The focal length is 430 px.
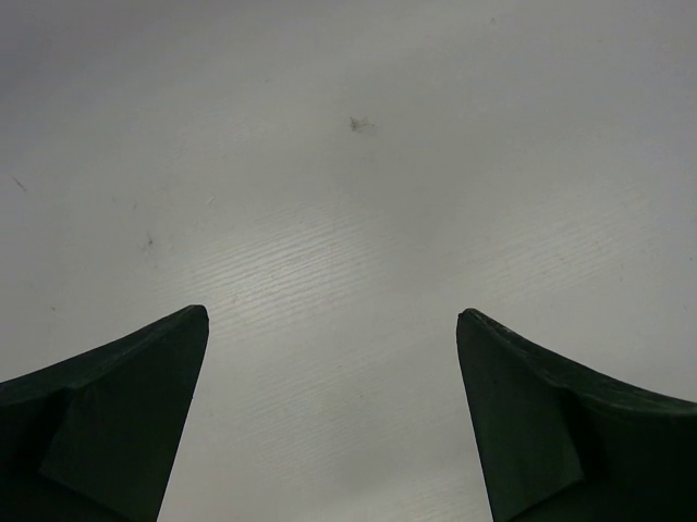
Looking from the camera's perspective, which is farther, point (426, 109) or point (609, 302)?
point (426, 109)

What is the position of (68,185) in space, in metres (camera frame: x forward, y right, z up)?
(0.361, -0.236, 0.071)

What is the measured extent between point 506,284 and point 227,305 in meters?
0.21

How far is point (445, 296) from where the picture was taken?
1.026 ft

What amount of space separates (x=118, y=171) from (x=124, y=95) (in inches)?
2.79

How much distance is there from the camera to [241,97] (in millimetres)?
357

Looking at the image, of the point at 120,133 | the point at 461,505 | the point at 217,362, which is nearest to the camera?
the point at 461,505

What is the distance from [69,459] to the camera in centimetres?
7.6

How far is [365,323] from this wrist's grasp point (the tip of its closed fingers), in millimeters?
169

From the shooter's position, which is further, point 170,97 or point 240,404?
point 170,97

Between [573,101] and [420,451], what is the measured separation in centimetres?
28.9

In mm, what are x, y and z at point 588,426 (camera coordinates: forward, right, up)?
(68, 40, -26)

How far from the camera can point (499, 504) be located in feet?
0.35

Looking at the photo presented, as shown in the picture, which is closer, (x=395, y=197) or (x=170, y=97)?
(x=395, y=197)

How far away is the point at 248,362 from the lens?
320mm

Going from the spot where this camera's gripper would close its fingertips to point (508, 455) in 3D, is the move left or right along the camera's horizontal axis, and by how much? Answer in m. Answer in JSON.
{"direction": "right", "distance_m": 0.045}

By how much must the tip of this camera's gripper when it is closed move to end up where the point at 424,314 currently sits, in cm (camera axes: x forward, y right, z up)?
(16.3, 6.4, -1.8)

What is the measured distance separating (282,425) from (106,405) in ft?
0.78

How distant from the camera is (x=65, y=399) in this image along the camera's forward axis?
0.245 feet

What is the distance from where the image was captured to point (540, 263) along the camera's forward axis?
0.31m

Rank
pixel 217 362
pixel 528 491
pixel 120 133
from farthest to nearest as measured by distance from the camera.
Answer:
1. pixel 120 133
2. pixel 217 362
3. pixel 528 491

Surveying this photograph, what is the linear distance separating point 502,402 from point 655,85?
1.125ft

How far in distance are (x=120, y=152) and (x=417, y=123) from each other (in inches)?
9.89

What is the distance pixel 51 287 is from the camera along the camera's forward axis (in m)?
0.35

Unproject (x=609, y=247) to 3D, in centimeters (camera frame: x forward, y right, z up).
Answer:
(30.7, 19.3, 1.5)

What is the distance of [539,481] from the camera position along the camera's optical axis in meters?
0.09

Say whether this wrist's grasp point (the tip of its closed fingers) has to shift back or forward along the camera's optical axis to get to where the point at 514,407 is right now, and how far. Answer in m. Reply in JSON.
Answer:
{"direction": "back", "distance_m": 0.051}
